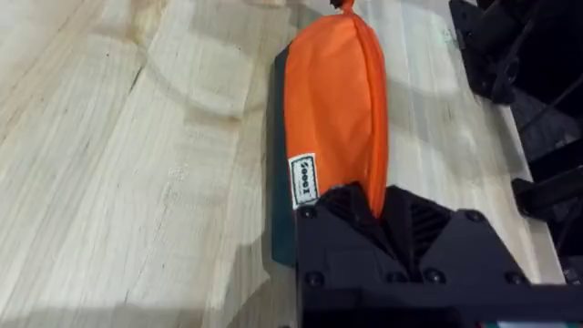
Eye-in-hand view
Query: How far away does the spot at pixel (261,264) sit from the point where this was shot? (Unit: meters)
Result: Depth: 0.239 m.
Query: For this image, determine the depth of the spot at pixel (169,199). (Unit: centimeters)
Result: Maybe 23.6 cm.
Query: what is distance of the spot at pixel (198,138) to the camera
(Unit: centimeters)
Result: 26.6 cm or so.
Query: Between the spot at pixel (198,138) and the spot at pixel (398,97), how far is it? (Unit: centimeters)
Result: I get 23.6 cm.
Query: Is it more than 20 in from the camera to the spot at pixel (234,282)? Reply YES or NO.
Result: NO
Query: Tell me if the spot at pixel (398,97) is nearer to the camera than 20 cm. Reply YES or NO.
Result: NO
